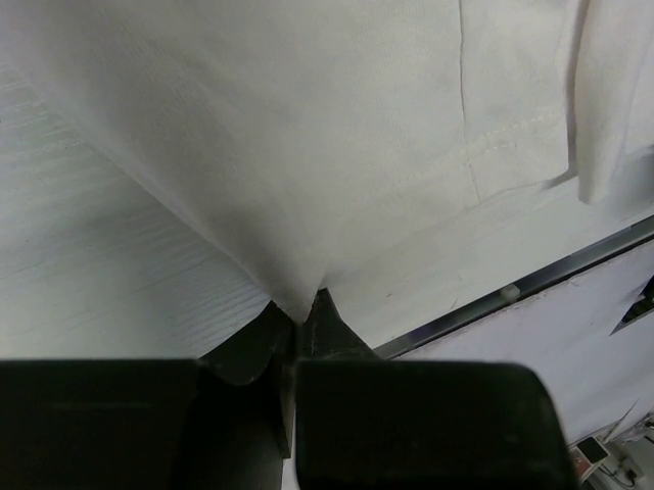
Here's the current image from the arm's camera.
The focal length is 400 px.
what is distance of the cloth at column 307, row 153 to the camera Approximately 11.5 cm.
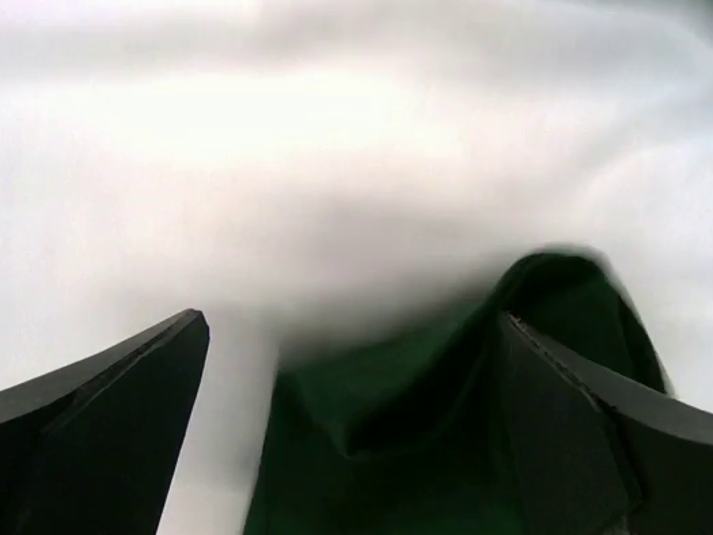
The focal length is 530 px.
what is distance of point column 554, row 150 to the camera Approximately 18.1 cm.
